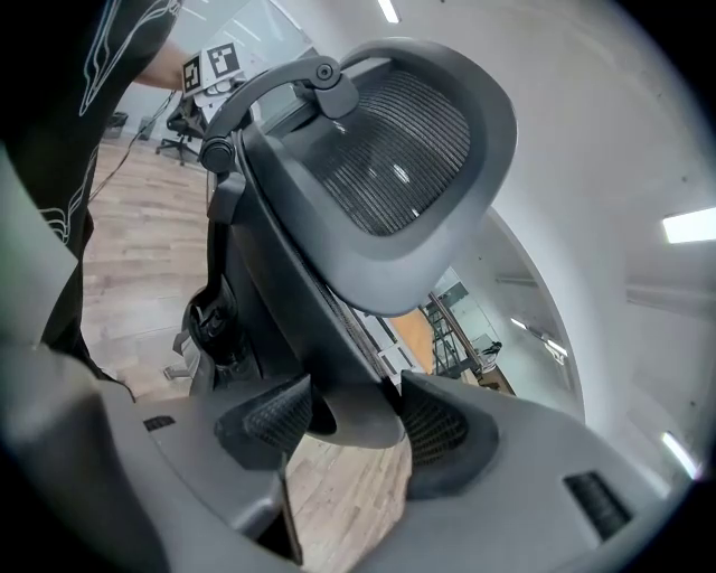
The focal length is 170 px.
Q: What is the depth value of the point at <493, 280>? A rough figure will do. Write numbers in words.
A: eighteen feet
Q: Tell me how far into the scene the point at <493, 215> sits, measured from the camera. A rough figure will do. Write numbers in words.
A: five feet
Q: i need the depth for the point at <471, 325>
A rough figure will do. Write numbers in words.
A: eighteen feet
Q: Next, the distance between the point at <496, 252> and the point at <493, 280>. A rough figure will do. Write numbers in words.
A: six feet
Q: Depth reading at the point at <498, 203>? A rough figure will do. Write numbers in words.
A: five feet
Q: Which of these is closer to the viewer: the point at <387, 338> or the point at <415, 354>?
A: the point at <415, 354>
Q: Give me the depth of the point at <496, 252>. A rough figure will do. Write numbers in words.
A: fourteen feet
